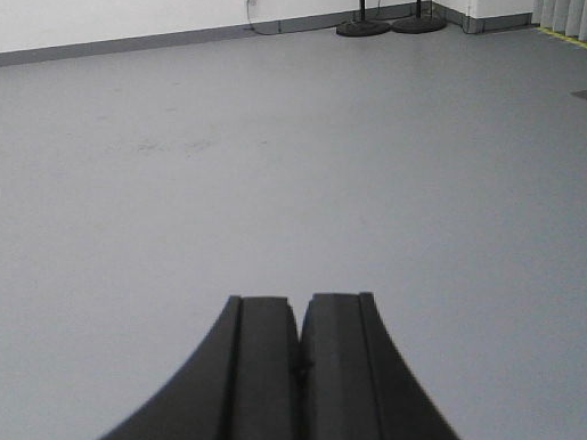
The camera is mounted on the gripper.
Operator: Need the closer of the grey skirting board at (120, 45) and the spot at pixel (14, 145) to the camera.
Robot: The spot at pixel (14, 145).
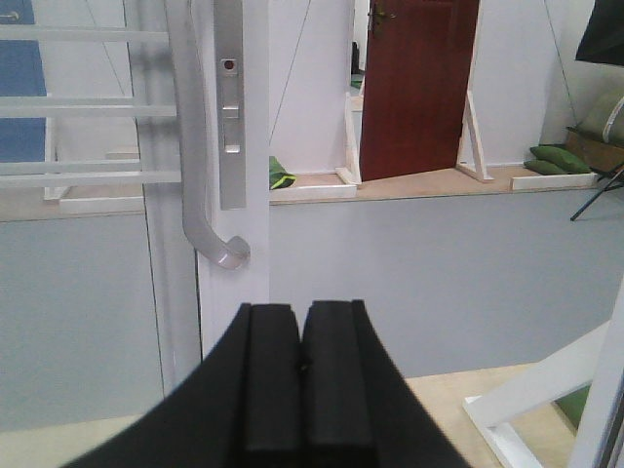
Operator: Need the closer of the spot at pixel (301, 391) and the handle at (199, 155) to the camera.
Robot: The spot at pixel (301, 391).
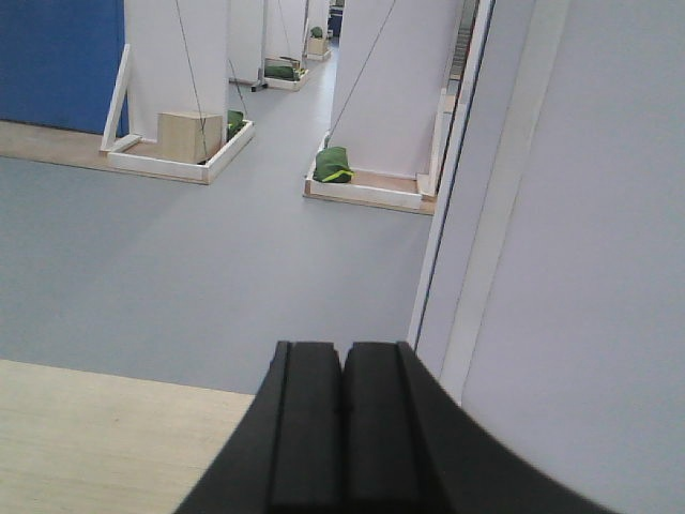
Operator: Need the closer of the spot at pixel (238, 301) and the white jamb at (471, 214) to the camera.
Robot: The white jamb at (471, 214).
